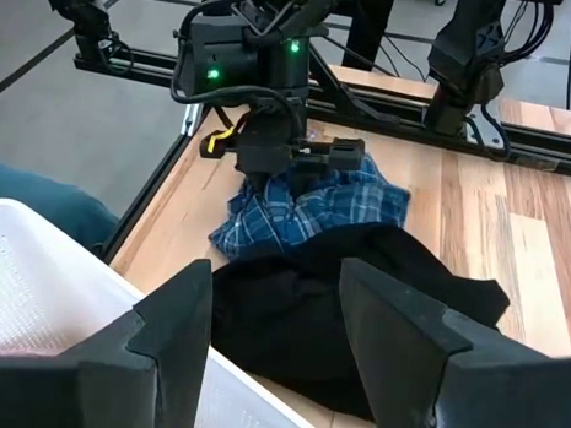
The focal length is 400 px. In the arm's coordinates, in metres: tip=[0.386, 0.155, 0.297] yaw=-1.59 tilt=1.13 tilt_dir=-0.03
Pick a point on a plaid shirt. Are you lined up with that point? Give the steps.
Plaid shirt: pixel (275, 220)
Spot straight below the gripper: (259, 391)
Offset right in the picture ≈ 0.033 m
Offset up in the picture ≈ 0.228 m
Picture right, in the arm's axes = (cos(yaw), sin(yaw)) = (cos(-1.59), sin(-1.59)) = (-0.019, -1.000)
Picture up, in the arm's axes = (-sin(yaw), cos(yaw)) = (1.000, -0.019)
Move = offset right * picture right + offset up * picture up = 0.033 * (-0.019, -1.000) + 0.228 * (1.000, -0.019) = (0.227, -0.037) m
Goal = tip + move = (0.386, 0.155) + (0.227, -0.037) = (0.613, 0.118) m
Distance to move = sqrt(0.227^2 + (-0.037)^2) = 0.230 m
Lined up (within 0.02 m)? 0.230 >= 0.02, so no
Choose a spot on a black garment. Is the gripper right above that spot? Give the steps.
Black garment: pixel (278, 328)
Spot straight below the gripper: (259, 391)
Offset right in the picture ≈ 0.031 m
Offset up in the picture ≈ 0.121 m
Picture right, in the arm's axes = (cos(yaw), sin(yaw)) = (cos(-1.59), sin(-1.59)) = (-0.019, -1.000)
Picture up, in the arm's axes = (-sin(yaw), cos(yaw)) = (1.000, -0.019)
Move = offset right * picture right + offset up * picture up = 0.031 * (-0.019, -1.000) + 0.121 * (1.000, -0.019) = (0.120, -0.033) m
Goal = tip + move = (0.386, 0.155) + (0.120, -0.033) = (0.506, 0.122) m
Distance to move = sqrt(0.120^2 + (-0.033)^2) = 0.124 m
Lined up (within 0.02 m)? 0.124 >= 0.02, so no
